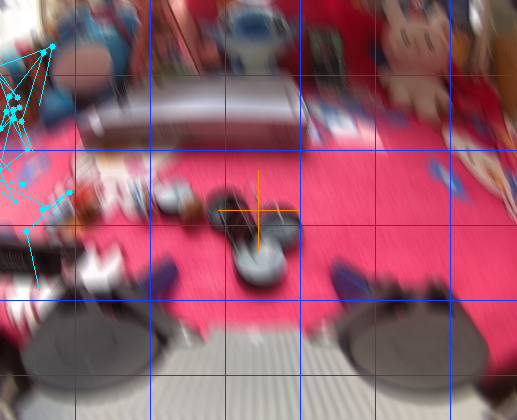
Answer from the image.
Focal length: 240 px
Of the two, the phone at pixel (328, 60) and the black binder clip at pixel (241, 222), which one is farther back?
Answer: the phone
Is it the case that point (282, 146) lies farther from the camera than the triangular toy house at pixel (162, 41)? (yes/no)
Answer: no
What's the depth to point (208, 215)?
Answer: roughly 0.18 m
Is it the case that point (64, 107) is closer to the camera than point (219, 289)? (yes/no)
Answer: no
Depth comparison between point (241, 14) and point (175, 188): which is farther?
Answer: point (241, 14)
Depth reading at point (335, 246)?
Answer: roughly 0.17 m
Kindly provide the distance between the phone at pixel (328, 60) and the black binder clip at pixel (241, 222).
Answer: roughly 0.46 m
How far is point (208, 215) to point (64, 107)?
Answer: roughly 0.41 m
